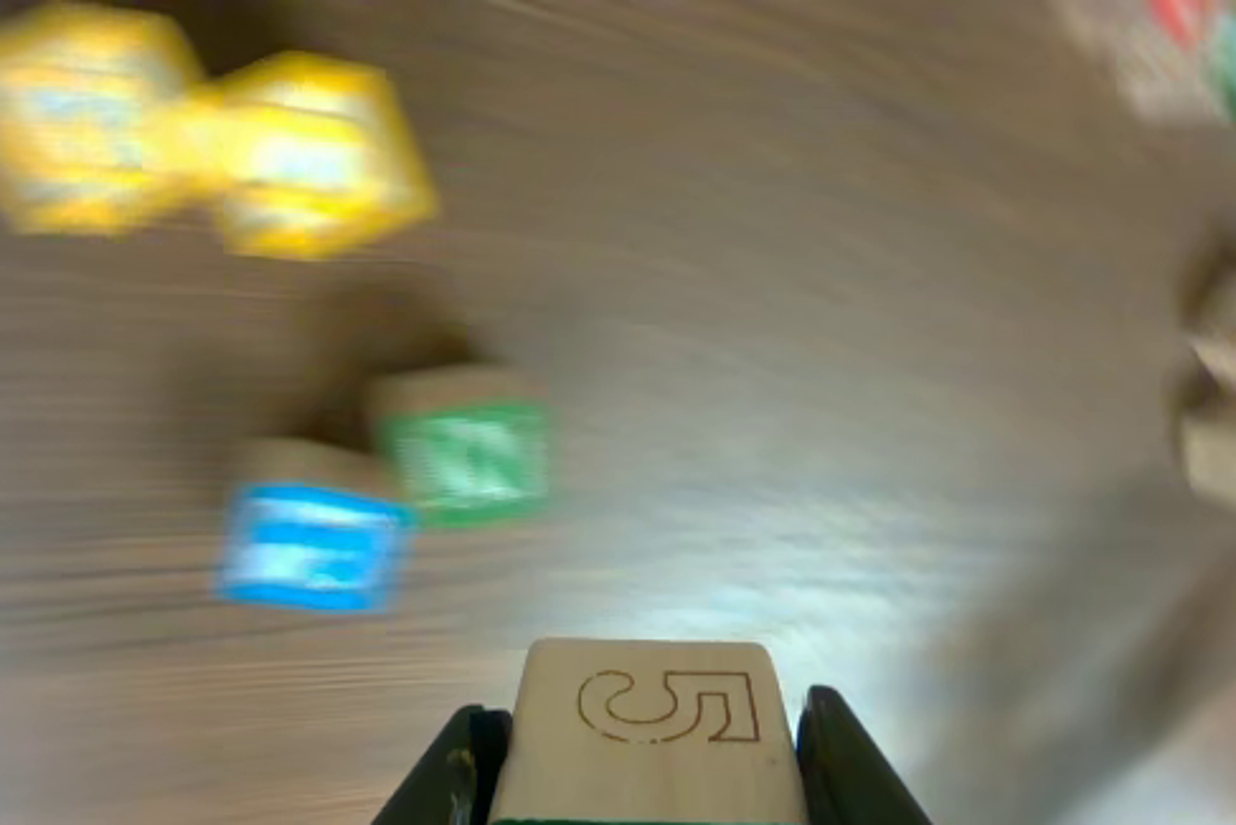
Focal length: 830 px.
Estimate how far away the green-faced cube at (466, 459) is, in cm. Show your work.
Real size: about 4.0 cm
Opposite edges: (454, 369), (476, 525)
Size in the image = sqrt((476 - 454)^2 + (525 - 369)^2) = 158 px
Depth = focal length * real size / size in the image = 830 * 4.0 / 158 = 21.0 cm
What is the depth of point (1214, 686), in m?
0.428
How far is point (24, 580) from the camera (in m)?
0.198
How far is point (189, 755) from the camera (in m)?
0.231
